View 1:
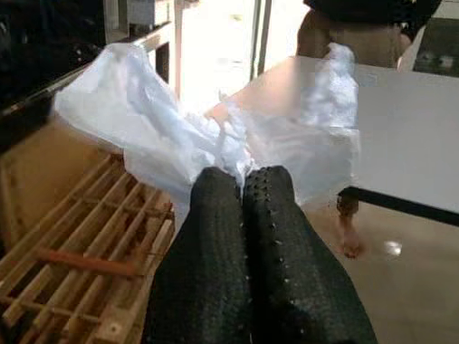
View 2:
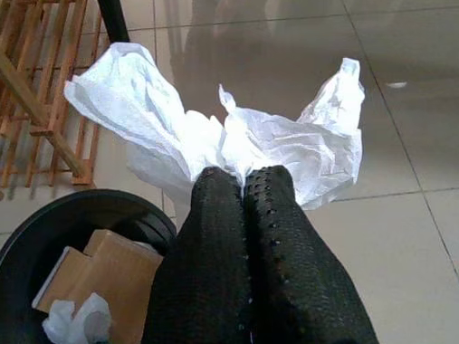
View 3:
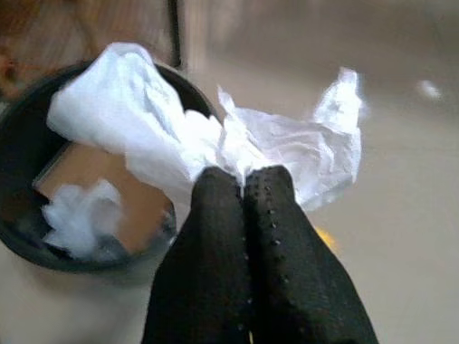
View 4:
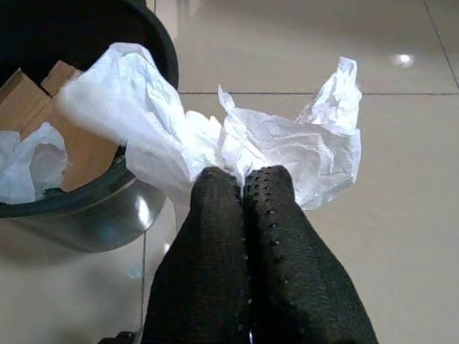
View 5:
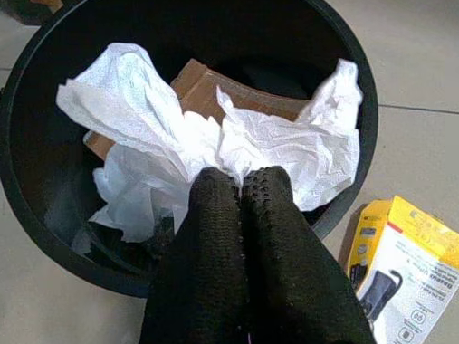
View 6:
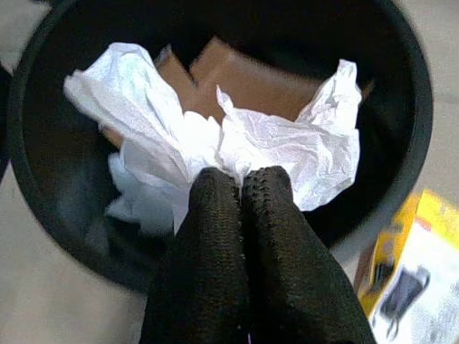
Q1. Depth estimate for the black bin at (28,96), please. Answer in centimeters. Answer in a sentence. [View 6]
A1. The camera is 22.4 cm from the black bin at (28,96).

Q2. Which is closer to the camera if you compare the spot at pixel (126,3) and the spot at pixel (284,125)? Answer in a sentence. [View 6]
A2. The spot at pixel (284,125) sits closer.

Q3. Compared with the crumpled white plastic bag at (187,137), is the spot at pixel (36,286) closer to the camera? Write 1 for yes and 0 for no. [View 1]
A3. 0

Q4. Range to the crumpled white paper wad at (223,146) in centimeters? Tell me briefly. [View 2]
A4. Roughly 10.9 cm.

